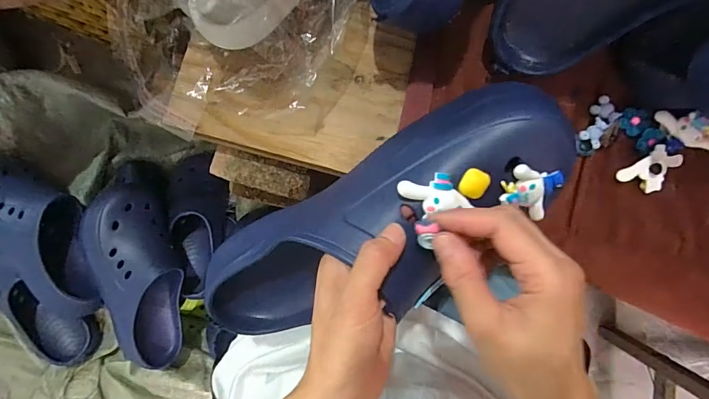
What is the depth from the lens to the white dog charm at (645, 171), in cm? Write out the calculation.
Edges: (616, 179), (665, 146)
True span across the view ≈ 5.2 cm
Span in the image = √((665 - 616)² + (179 - 146)²) = 59 px
Focal length ≈ 410 px
Depth = focal length · true span / span in the image = 410 · 5.2 / 59 = 36.1 cm
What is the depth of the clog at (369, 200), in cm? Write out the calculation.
Edges: (223, 329), (565, 116)
True span across the view ≈ 28.9 cm
Span in the image = √((565 - 223)² + (329 - 116)²) = 403 px
Depth = focal length · true span / span in the image = 410 · 28.9 / 403 = 29.4 cm
